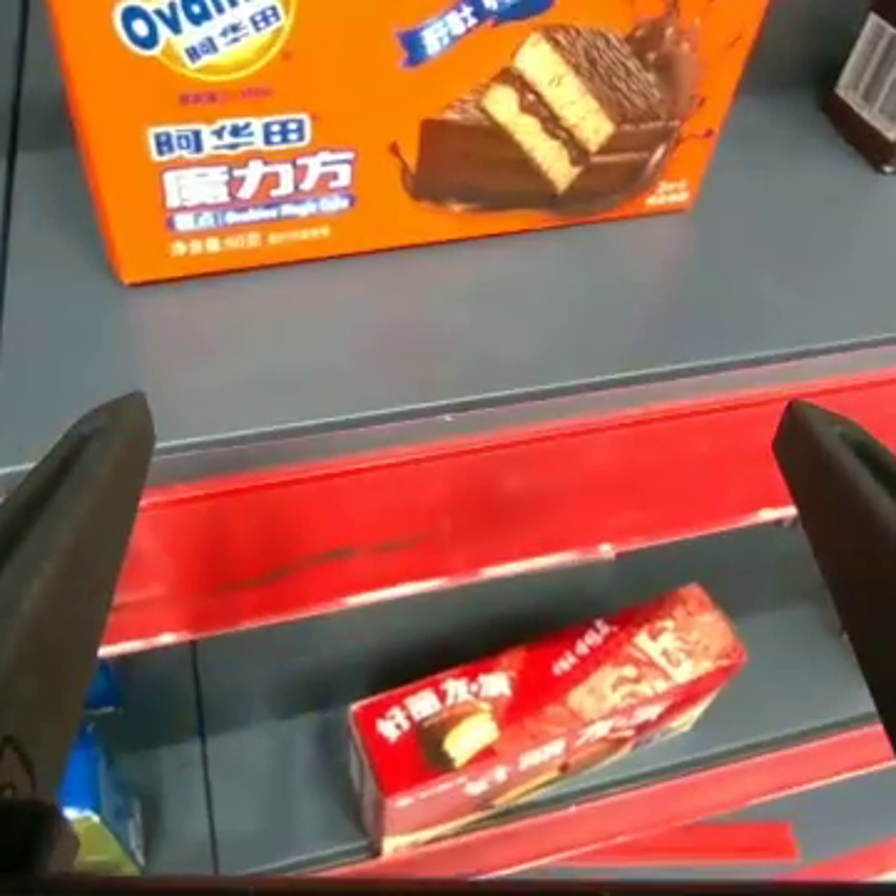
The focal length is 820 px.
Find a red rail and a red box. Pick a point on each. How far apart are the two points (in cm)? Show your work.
Red rail: pixel (441, 499), depth ≈ 20.8 cm
Red box: pixel (543, 710), depth ≈ 47.0 cm
Difference across the image ≈ 15.6 cm
Depth difference = 47.0 − 20.8 = 26.2 cm
Straight-line distance = √(difference across the image² + depth difference²) = √(15.6² + 26.2²) = 30.5 cm
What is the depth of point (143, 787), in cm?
53.0
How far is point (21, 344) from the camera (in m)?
0.21
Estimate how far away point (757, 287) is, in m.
0.24
